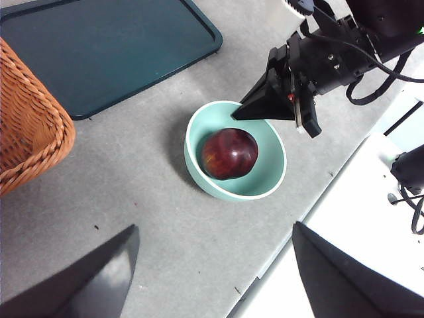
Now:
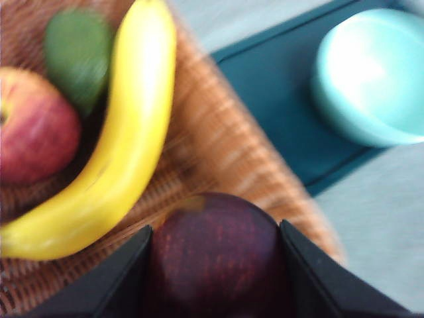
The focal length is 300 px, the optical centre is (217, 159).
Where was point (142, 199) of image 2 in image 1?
out of view
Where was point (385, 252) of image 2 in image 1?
[147, 148]
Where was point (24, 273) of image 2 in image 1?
out of view
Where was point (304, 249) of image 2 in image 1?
on the gripper
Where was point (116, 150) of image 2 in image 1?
out of view
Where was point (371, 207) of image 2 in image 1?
[137, 121]
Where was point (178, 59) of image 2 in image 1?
out of view
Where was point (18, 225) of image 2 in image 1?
out of view
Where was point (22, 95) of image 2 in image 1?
out of view
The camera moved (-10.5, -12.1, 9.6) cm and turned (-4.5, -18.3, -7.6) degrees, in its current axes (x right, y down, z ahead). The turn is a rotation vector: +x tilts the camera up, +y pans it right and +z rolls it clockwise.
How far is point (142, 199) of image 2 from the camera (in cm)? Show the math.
Same point in image 1: out of view, so can't triangulate
Depth ≈ 23.7 cm
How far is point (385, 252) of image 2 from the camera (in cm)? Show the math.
Same point in image 1: (147, 148)
Lens distortion: small
Corrected for the turn = (147, 148) rotated by (4.5, 18.3, 7.6) degrees = (247, 122)
Parallax in x = 247 - 385 = -138 px
Pixels from centre = 247 - 217 = 30 px
Depth = (focal length × move right - pixels from centre × move ahead) / parallax = (300 × (-10.5) - 30 × 9.6) / (-138) = (-3150 - 288) / (-138) = -3438 / (-138) = 24.9 cm
